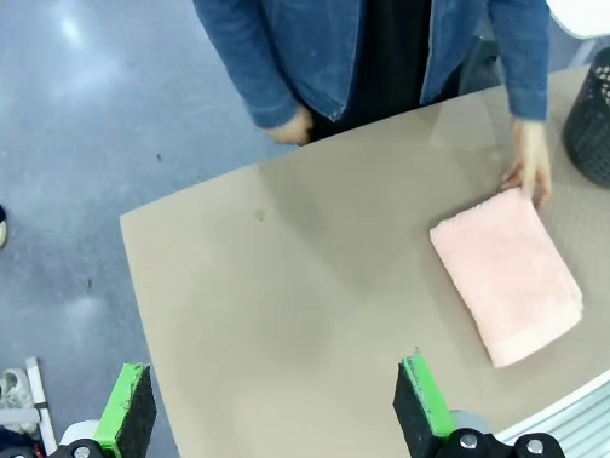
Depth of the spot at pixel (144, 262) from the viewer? around 75.5 centimetres
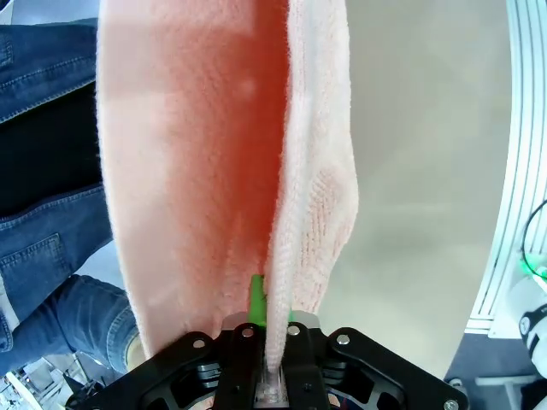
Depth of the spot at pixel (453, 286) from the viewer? around 48.6 centimetres
